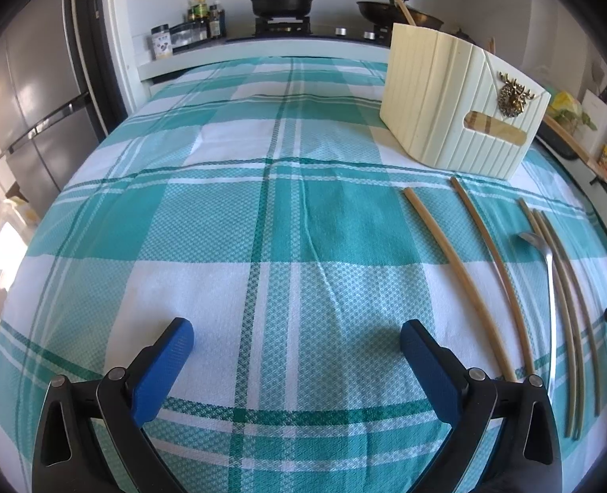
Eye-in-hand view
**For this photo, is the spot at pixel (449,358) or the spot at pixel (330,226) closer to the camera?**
Of the spot at pixel (449,358) and the spot at pixel (330,226), the lower depth value goes to the spot at pixel (449,358).

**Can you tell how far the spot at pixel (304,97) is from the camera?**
Measured from the camera, the spot at pixel (304,97) is 28.6 cm away.

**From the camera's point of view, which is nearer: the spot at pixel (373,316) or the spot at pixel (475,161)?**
When the spot at pixel (373,316) and the spot at pixel (475,161) are compared by distance to the camera, the closer is the spot at pixel (373,316).

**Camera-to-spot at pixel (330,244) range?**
The spot at pixel (330,244) appears at a camera distance of 13.9 cm.

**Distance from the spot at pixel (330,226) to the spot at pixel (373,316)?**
The segment joining the spot at pixel (373,316) and the spot at pixel (330,226) has a length of 6.0 cm.

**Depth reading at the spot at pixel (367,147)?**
In camera coordinates, the spot at pixel (367,147) has a depth of 20.7 cm.

